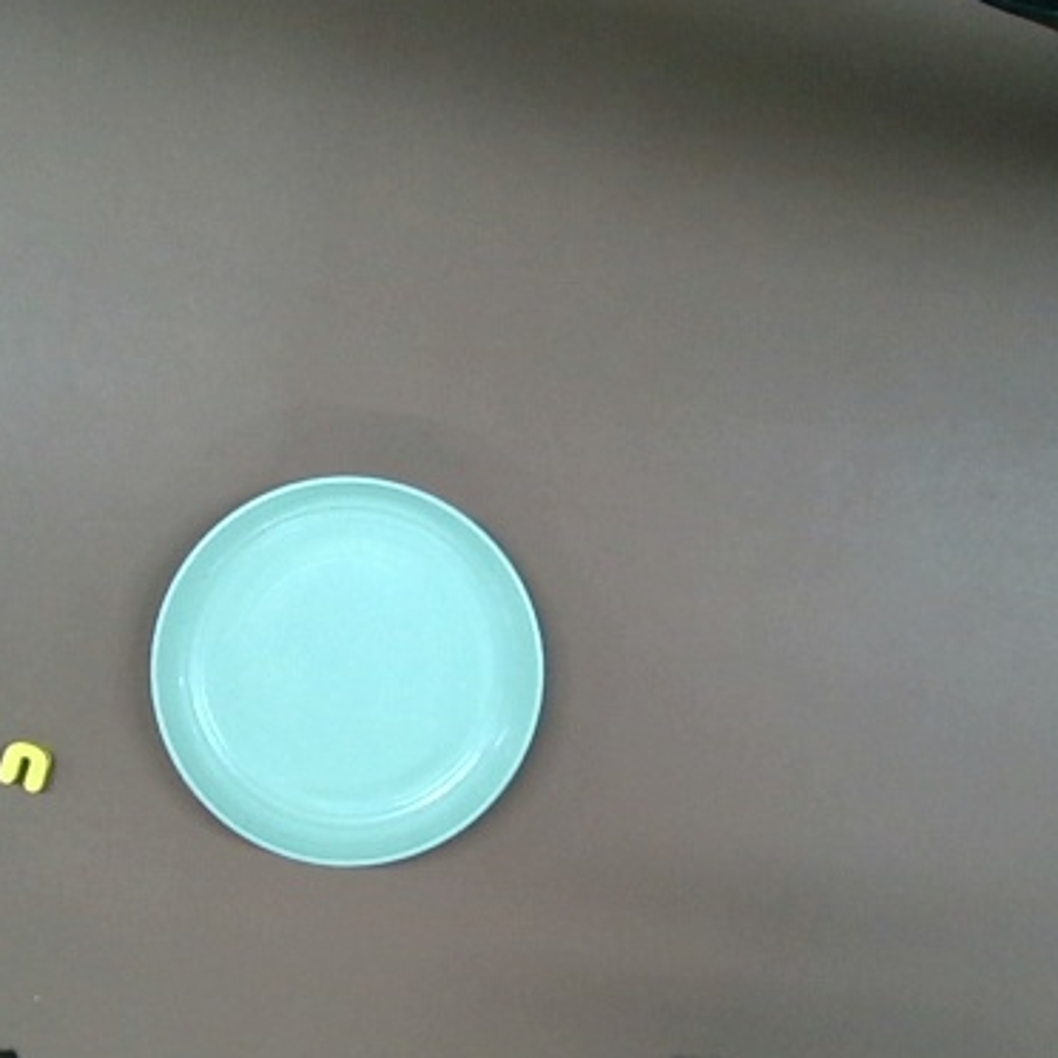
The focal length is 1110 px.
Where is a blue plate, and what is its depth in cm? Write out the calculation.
Position in the image: (348, 664)
Edge pixels: (152, 672), (541, 672)
Apparent size = 541 - 152 = 389 px
Physical size ≈ 19.8 cm
Depth = focal length * physical size / apparent size = 1110 * 19.8 / 389 = 56.5 cm
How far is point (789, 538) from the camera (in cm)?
58.3
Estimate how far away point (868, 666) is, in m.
0.59
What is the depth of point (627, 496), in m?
0.58
